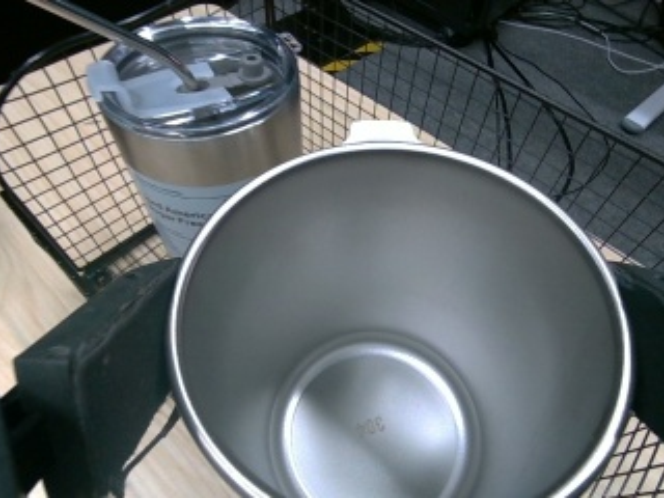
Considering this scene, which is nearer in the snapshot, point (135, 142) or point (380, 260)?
point (380, 260)

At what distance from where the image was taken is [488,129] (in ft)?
4.536

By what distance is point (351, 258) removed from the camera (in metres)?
0.116

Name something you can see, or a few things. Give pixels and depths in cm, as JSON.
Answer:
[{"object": "smooth metal straw", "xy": [121, 36], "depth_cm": 17.3}, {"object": "lidded tumbler", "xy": [204, 133], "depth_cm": 17.9}, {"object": "open cup", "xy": [397, 343], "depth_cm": 12.9}]

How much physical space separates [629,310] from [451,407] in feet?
0.173

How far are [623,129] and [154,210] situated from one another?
160.8cm

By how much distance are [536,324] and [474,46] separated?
1.779m

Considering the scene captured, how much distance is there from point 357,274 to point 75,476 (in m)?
0.075

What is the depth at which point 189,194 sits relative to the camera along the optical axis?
0.662 feet

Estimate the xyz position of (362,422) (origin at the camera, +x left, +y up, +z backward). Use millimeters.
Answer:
(-8, -44, -115)

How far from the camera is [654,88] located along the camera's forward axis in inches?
60.59

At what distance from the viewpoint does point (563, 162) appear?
1327 mm

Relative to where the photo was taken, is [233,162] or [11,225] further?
[11,225]

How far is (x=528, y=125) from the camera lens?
140.8 cm

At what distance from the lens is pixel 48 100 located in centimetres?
45.1

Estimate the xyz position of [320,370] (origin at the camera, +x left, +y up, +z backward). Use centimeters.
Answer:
(0.3, -3.4, -12.6)

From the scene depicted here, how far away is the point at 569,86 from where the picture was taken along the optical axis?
1.527 m

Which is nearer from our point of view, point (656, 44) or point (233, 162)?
point (233, 162)
